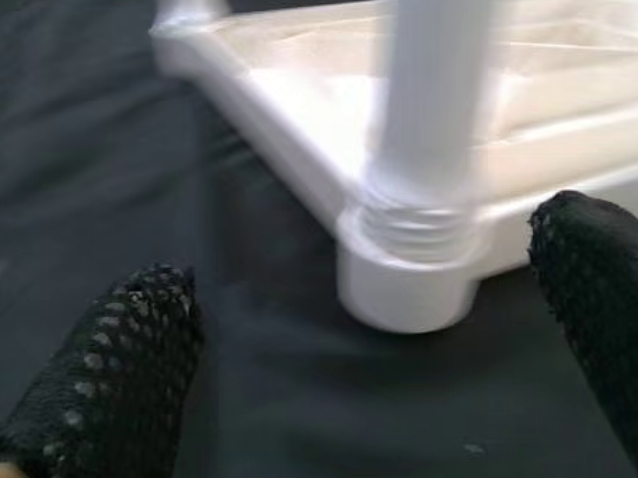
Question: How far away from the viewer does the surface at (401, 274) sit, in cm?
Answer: 19.7 cm.

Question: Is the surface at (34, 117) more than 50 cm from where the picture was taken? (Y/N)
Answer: N.

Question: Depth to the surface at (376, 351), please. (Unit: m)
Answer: 0.211 m.

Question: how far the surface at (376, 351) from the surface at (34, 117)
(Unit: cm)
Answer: 26.2 cm.

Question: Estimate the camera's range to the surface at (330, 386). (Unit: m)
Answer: 0.194 m.

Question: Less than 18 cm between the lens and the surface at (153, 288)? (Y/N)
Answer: Y.

